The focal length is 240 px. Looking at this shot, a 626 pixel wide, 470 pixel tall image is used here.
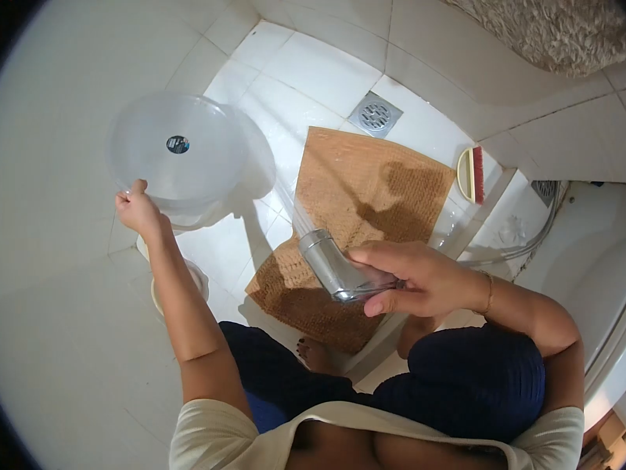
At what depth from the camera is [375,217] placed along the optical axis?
562 mm

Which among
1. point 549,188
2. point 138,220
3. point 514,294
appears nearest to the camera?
point 514,294

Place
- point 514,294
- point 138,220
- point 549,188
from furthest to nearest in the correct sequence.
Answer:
point 549,188 > point 138,220 > point 514,294

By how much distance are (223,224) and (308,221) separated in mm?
260

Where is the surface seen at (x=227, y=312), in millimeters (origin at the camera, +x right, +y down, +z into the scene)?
(-275, 244, 703)

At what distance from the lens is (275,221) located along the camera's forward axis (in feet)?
2.070

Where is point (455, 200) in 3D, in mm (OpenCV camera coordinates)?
(348, -86, 510)

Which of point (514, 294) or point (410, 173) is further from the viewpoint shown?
point (410, 173)

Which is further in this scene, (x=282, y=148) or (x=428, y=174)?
(x=282, y=148)

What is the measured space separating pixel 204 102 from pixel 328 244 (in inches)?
19.86

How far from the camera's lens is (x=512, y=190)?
421 millimetres

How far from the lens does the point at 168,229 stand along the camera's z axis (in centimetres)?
31.9

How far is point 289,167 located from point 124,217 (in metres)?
0.412

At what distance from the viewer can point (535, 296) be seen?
0.550 feet

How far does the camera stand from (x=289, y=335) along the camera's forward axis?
662 millimetres

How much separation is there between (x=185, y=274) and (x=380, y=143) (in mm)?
482

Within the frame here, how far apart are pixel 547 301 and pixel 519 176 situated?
16.17 inches

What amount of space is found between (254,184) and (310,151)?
0.176 meters

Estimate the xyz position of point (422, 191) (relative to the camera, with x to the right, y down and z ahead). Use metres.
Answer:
(0.258, -0.104, 0.525)

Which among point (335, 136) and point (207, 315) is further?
point (335, 136)

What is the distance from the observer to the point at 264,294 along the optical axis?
65.5 centimetres

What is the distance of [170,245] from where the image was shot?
1.016 feet

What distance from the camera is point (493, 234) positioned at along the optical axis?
17.69 inches
